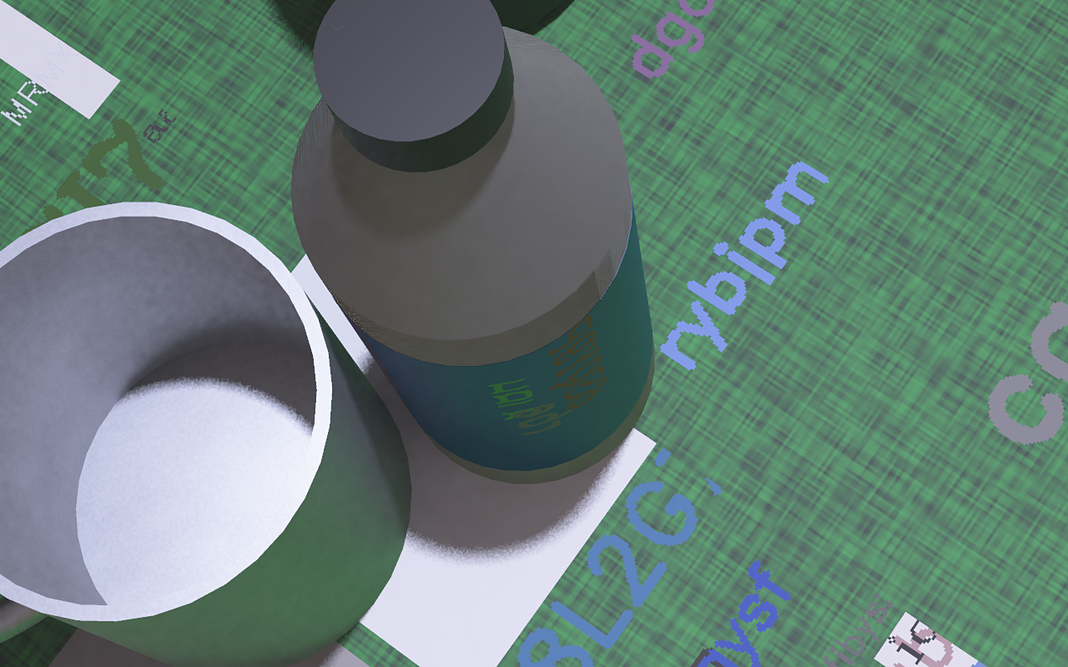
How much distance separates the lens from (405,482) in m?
0.447

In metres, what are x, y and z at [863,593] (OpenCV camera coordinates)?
(0.076, 0.060, 0.438)

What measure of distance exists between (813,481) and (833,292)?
0.155 ft

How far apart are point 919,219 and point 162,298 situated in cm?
18.2

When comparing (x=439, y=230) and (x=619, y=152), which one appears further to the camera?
(x=619, y=152)

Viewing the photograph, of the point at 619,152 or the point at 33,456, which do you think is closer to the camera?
the point at 619,152

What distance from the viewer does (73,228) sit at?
383mm

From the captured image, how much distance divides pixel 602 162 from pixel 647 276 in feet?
0.434

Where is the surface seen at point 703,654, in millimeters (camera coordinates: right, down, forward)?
(39, 74, 438)

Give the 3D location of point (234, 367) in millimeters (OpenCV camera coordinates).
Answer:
(-73, 8, 466)

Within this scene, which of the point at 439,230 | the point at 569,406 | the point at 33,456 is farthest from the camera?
the point at 33,456

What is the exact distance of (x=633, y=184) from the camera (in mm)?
473

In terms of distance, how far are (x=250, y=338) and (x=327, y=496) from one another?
0.322ft

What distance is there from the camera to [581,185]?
32.9cm

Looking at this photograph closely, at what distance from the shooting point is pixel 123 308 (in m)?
0.429

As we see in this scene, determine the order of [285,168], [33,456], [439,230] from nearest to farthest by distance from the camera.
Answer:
[439,230], [33,456], [285,168]

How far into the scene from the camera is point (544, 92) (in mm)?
323

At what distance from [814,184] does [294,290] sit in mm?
152

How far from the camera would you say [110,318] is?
43.0cm

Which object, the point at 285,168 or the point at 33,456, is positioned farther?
the point at 285,168

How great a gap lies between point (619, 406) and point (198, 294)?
0.324 ft

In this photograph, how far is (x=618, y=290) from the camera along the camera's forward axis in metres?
0.364

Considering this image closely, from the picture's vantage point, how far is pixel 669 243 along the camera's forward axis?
1.534 ft
